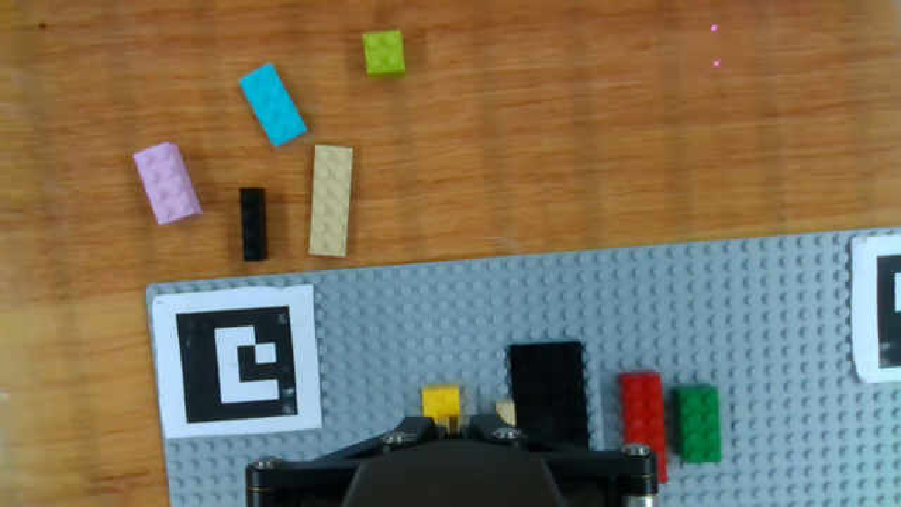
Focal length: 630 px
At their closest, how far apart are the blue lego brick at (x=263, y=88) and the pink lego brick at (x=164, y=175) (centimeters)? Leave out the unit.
3.6

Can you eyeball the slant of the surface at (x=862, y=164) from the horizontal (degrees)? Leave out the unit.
0

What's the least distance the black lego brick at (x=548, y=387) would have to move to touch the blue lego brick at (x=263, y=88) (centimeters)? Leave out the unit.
13.1

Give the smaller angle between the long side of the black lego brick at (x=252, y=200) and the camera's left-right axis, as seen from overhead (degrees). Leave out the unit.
89

